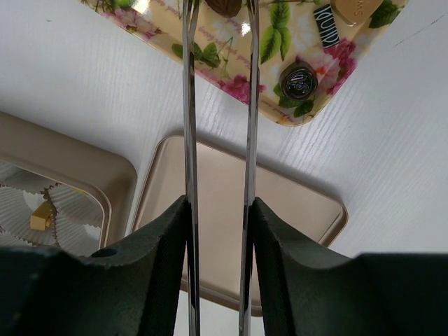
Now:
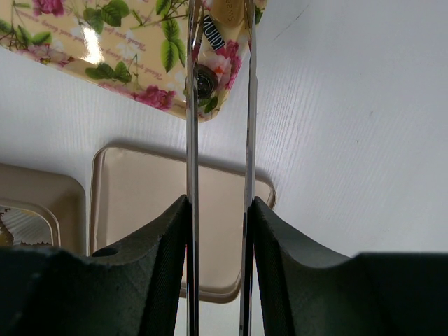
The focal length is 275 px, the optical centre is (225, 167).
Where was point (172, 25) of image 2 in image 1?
[282, 10]
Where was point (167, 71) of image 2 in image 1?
[262, 61]
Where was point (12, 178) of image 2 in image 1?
[67, 151]
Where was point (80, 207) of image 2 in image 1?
[130, 192]
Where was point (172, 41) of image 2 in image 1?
[277, 29]
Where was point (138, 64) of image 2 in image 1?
[232, 49]
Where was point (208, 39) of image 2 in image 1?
[321, 33]
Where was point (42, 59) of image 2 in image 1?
[128, 27]
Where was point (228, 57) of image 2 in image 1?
[337, 57]
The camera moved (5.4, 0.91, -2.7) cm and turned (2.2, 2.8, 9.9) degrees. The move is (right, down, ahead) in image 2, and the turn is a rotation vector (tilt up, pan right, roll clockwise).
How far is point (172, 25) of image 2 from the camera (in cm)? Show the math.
Same point in image 1: (282, 10)
Lens distortion: small
With the camera's turn undone = (282, 10) rotated by (-2.2, -2.8, -9.9) degrees = (241, 19)
Disparity in x = 241 − 172 = 69 px
Pixels from centre = 241 − 225 = 16 px
Depth = (focal length × move right − pixels from centre × move ahead) ÷ disparity = (275 × 5.4 − 16 × (-2.7)) ÷ 69 = (1485 − (-43.2)) ÷ 69 = 1528.2 ÷ 69 = 22.1 cm
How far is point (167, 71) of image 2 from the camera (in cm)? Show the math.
Same point in image 1: (262, 61)
Lens distortion: small
With the camera's turn undone = (262, 61) rotated by (-2.2, -2.8, -9.9) degrees = (231, 70)
Disparity in x = 231 − 167 = 64 px
Pixels from centre = 231 − 225 = 6 px
Depth = (focal length × move right − pixels from centre × move ahead) ÷ disparity = (275 × 5.4 − 6 × (-2.7)) ÷ 64 = (1485 − (-16.2)) ÷ 64 = 1501.2 ÷ 64 = 23.5 cm
